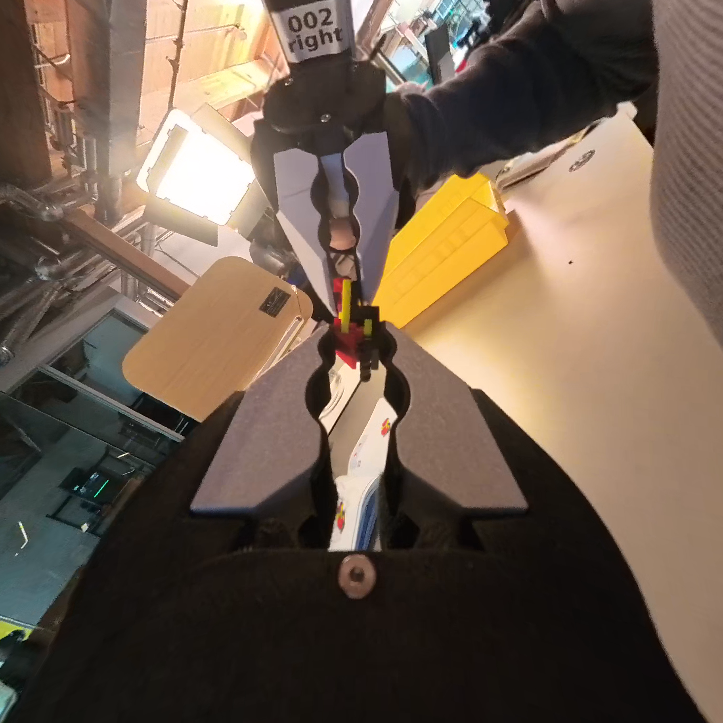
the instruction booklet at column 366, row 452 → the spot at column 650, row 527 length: 31cm
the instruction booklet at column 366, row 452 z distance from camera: 44cm
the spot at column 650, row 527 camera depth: 17cm
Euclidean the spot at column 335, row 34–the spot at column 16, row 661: 440cm
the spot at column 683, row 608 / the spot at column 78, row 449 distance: 621cm
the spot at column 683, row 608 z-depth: 15cm
